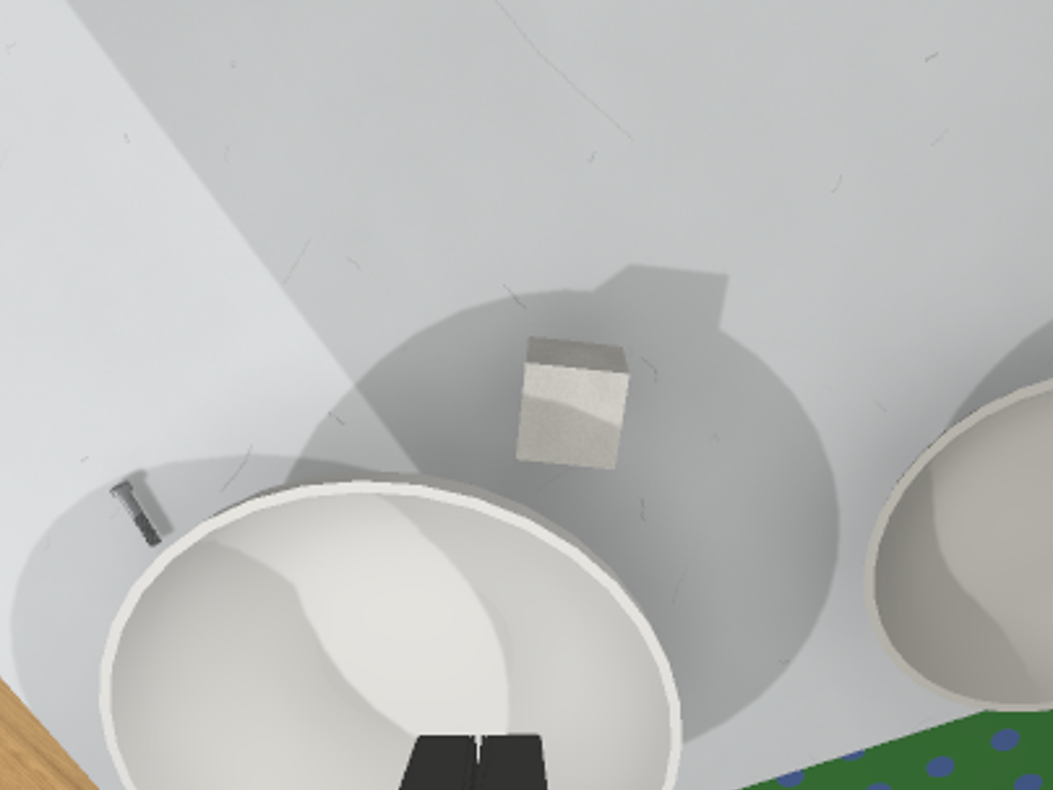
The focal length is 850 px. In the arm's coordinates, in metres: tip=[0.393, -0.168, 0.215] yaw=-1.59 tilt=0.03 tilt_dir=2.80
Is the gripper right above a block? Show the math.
Block: at (572, 402)
Where the gripper would land: (520, 427)
Offset right in the picture ≈ 0.014 m
Offset up in the picture ≈ 0.006 m
Picture right, in the arm's axes = (cos(yaw), sin(yaw)) = (cos(-1.59), sin(-1.59)) = (-0.019, -1.000)
Picture up, in the arm's axes = (-sin(yaw), cos(yaw)) = (1.000, -0.019)
Move = offset right * picture right + offset up * picture up = 0.014 * (-0.019, -1.000) + 0.006 * (1.000, -0.019) = (0.006, -0.014) m
Target = tip + move = (0.393, -0.168) + (0.006, -0.014) = (0.399, -0.182) m
Length of the move = sqrt(0.006^2 + (-0.014)^2) = 0.015 m
Lined up (within 0.02 m)? 0.015 < 0.02, so yes
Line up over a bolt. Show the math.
Bolt: at (136, 512)
Where the gripper would land: (520, 427)
Offset right in the picture ≈ -0.120 m
Offset up in the picture ≈ -0.033 m
Picture right, in the arm's axes = (cos(yaw), sin(yaw)) = (cos(-1.59), sin(-1.59)) = (-0.019, -1.000)
Picture up, in the arm's axes = (-sin(yaw), cos(yaw)) = (1.000, -0.019)
Move = offset right * picture right + offset up * picture up = -0.120 * (-0.019, -1.000) + (-0.033) * (1.000, -0.019) = (-0.031, 0.121) m
Target = tip + move = (0.393, -0.168) + (-0.031, 0.121) = (0.362, -0.047) m
Length of the move = sqrt((-0.031)^2 + 0.121^2) = 0.125 m
Already lined up (within 0.02 m)? 0.125 >= 0.02, so no
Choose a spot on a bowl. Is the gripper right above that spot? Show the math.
Bowl: at (368, 655)
Where the gripper would land: (520, 427)
Offset right in the picture ≈ -0.054 m
Offset up in the picture ≈ -0.088 m
Picture right, in the arm's axes = (cos(yaw), sin(yaw)) = (cos(-1.59), sin(-1.59)) = (-0.019, -1.000)
Picture up, in the arm's axes = (-sin(yaw), cos(yaw)) = (1.000, -0.019)
Move = offset right * picture right + offset up * picture up = -0.054 * (-0.019, -1.000) + (-0.088) * (1.000, -0.019) = (-0.087, 0.056) m
Target = tip + move = (0.393, -0.168) + (-0.087, 0.056) = (0.306, -0.112) m
Length of the move = sqrt((-0.087)^2 + 0.056^2) = 0.103 m
Lined up (within 0.02 m)? 0.103 >= 0.02, so no
